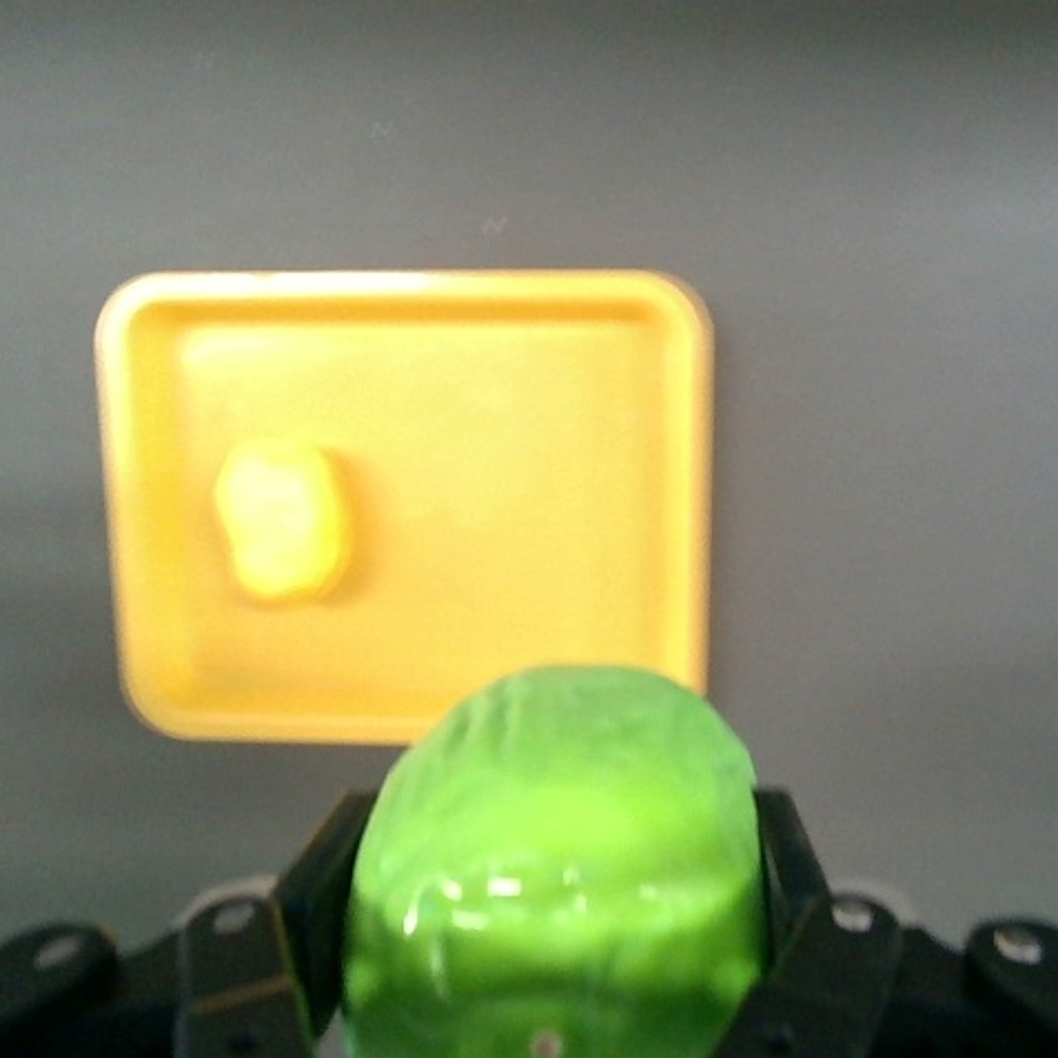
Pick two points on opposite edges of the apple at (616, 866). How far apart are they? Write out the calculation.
Actual span ≈ 6.0 cm
Edges: (355, 866), (761, 866)
Apparent span = 761 - 355 = 406 px
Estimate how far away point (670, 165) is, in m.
0.472
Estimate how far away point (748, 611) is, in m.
0.509
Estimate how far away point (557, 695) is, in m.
0.152
